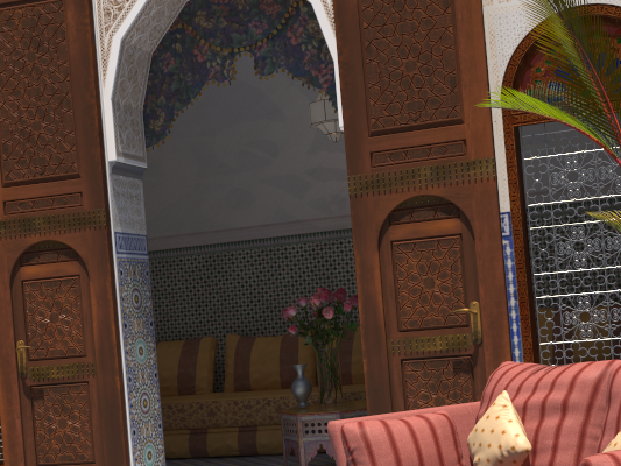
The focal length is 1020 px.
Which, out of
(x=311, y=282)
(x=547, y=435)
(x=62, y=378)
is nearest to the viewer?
(x=547, y=435)

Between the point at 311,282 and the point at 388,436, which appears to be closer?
the point at 388,436

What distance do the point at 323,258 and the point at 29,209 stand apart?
245 cm

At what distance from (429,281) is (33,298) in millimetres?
1747

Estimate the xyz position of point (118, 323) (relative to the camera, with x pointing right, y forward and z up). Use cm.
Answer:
(-81, 435, -39)

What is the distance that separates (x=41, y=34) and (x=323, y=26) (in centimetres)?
126

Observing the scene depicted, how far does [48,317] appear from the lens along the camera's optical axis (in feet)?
14.5

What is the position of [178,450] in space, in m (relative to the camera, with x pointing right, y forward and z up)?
(-0.78, 6.04, -1.30)

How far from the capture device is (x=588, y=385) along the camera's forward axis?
8.70 feet

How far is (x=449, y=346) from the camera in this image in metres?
3.81

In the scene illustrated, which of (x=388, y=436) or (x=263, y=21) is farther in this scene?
(x=263, y=21)

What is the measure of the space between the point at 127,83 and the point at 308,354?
7.85 feet

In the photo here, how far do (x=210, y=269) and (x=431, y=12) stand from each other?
10.8 feet

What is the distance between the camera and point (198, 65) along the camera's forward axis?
4.63 meters

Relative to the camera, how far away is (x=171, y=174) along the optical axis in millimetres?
6932

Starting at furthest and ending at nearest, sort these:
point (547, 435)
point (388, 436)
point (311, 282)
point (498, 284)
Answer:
point (311, 282) > point (498, 284) > point (388, 436) > point (547, 435)

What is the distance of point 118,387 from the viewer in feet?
14.1

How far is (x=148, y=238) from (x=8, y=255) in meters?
2.52

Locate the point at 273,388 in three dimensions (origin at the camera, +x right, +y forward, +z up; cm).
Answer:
(-23, 630, -97)

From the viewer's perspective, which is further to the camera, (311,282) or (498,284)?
(311,282)

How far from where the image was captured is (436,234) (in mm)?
3852

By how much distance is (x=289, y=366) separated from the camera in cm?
628

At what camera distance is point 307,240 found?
21.5ft
